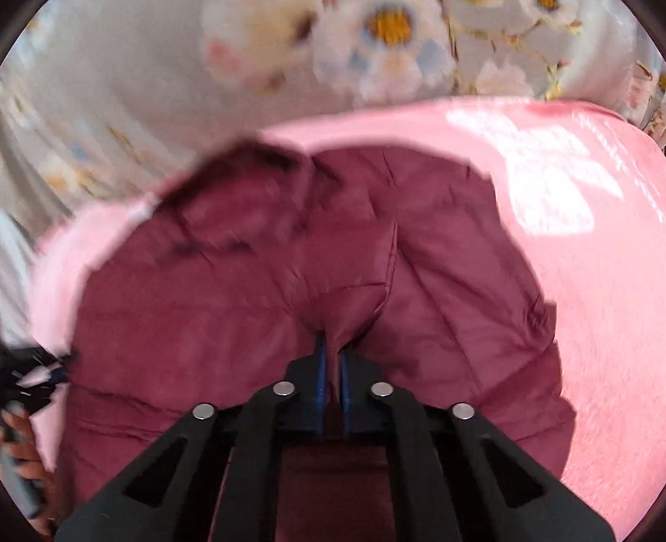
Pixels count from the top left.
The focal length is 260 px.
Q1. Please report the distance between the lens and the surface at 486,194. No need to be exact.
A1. Around 17 cm.

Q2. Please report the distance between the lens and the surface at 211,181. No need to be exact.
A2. Around 29 cm.

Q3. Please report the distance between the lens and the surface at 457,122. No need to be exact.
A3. Around 31 cm.

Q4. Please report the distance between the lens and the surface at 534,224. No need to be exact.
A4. Around 16 cm.

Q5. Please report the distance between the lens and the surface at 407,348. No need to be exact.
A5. Around 12 cm.

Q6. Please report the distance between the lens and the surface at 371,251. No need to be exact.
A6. Around 15 cm.

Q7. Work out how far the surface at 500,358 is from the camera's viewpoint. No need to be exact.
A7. Around 11 cm.

